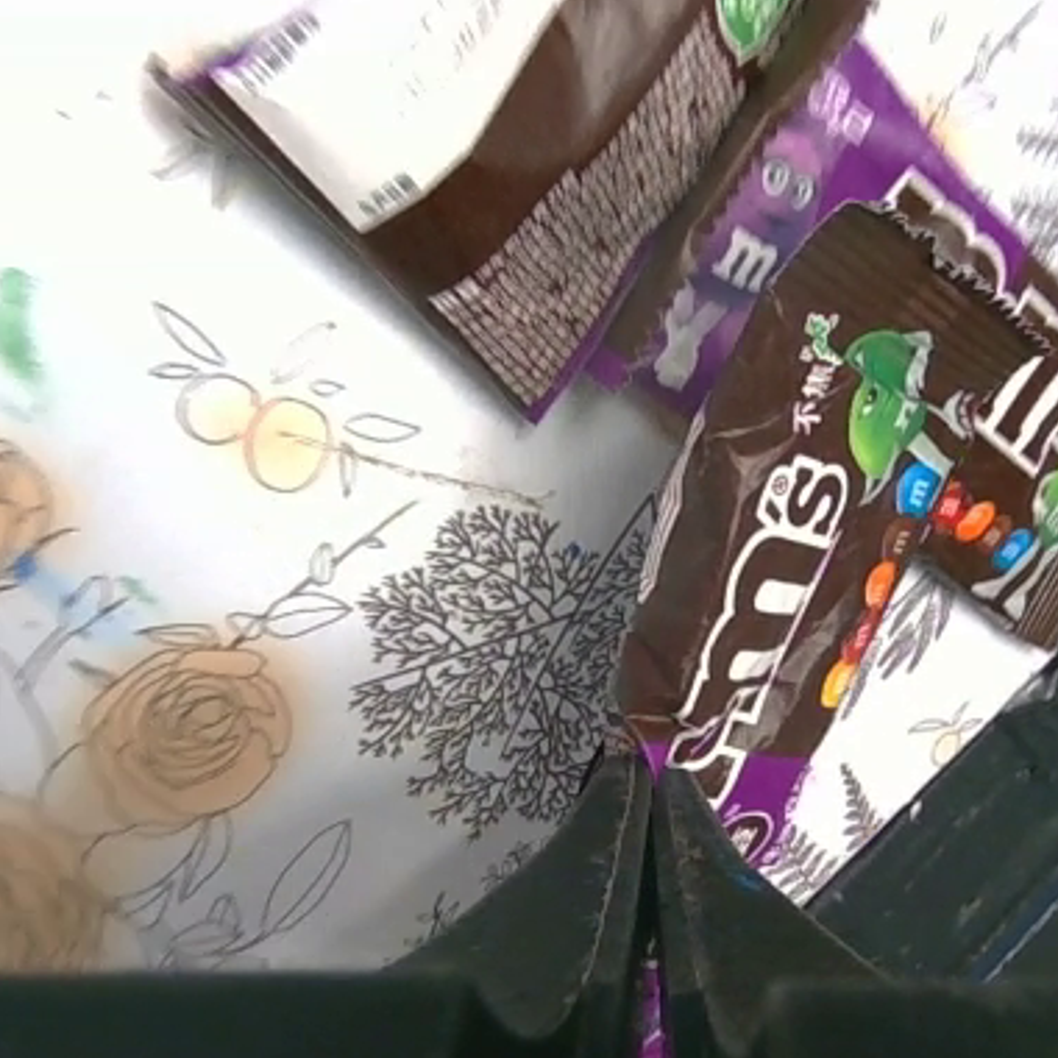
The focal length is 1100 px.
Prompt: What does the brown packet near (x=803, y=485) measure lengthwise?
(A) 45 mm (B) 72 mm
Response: (B) 72 mm

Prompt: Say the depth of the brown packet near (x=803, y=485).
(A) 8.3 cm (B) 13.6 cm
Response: (B) 13.6 cm

